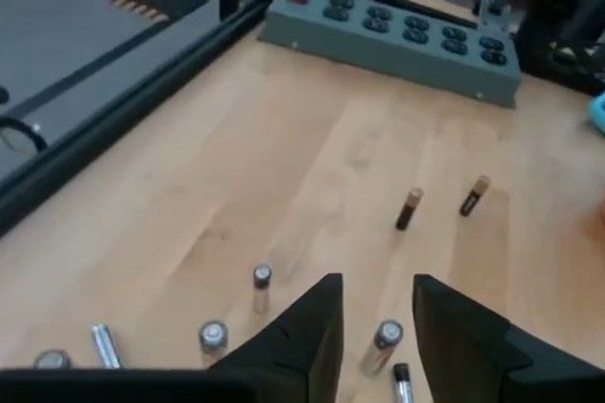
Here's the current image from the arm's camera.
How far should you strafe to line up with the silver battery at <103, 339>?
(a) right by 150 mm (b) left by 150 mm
b
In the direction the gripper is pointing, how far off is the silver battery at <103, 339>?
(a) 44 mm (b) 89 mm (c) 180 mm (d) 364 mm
b
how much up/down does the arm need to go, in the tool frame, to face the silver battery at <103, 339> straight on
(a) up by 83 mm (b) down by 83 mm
b
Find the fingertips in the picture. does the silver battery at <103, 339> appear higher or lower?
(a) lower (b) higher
a
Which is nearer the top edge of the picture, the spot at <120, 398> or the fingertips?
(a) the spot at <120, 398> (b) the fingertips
b
